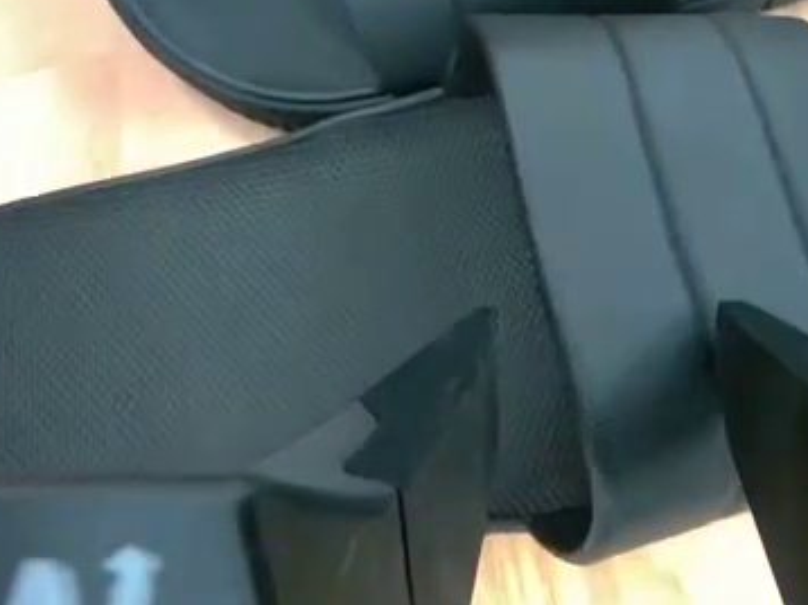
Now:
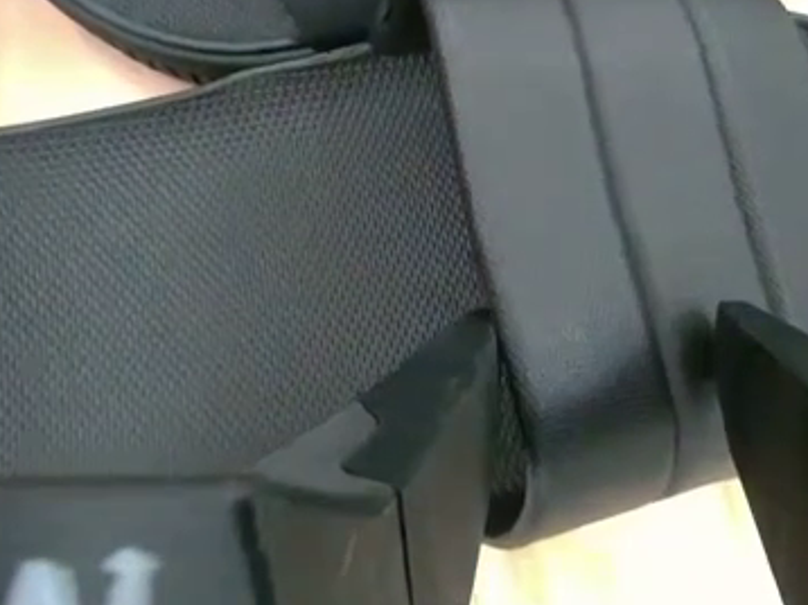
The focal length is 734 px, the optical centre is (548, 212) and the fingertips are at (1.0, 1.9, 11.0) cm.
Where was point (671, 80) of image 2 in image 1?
[721, 114]
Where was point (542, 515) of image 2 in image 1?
[611, 531]
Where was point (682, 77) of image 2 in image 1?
[733, 114]
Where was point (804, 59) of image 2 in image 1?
out of view
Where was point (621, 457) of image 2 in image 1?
[682, 471]
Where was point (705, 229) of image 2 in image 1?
[766, 260]
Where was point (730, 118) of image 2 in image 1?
[784, 154]
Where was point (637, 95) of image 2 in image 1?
[696, 129]
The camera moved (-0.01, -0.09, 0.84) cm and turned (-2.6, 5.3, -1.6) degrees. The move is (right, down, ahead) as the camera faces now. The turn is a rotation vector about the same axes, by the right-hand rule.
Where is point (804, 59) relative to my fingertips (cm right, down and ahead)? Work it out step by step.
In image 1: out of view, so can't triangulate
Depth by eye ≈ 14.1 cm
Right of the camera = (x - centre x) × depth / focal length = (804 - 548) × 14.1 / 734 = 4.9 cm
Down from the camera = (y - centre y) × depth / focal length = (59 - 212) × 14.1 / 734 = -2.9 cm
Offset = (right, down, depth) - fingertips = (4.9, -2.9, 14.1) - (1.0, 1.9, 11.0) = (3.9, -4.8, 3.1) cm
Between the fingers? no
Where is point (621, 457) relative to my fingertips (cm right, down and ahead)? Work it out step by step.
In image 1: (682, 471)
Lens distortion: small
Without the rotation = (682, 471) rotated by (2.6, -5.3, 1.6) degrees = (605, 434)
Parallax in y = 434 - 457 = -23 px
Pixels from centre = 434 - 212 = 222 px
Depth = (focal length × move down - pixels from centre × move ahead) / parallax = (734 × (-0.09) - 222 × 0.84) / (-23) = (-66.06 - 186.48) / (-23) = -252.54 / (-23) = 11.0 cm
Right of the camera = (x - centre x) × depth / focal length = (621 - 548) × 11.0 / 734 = 1.1 cm
Down from the camera = (y - centre y) × depth / focal length = (457 - 212) × 11.0 / 734 = 3.7 cm
Offset = (right, down, depth) - fingertips = (1.1, 3.7, 11.0) - (1.0, 1.9, 11.0) = (0.1, 1.8, 0.0) cm
Between the fingers? maybe
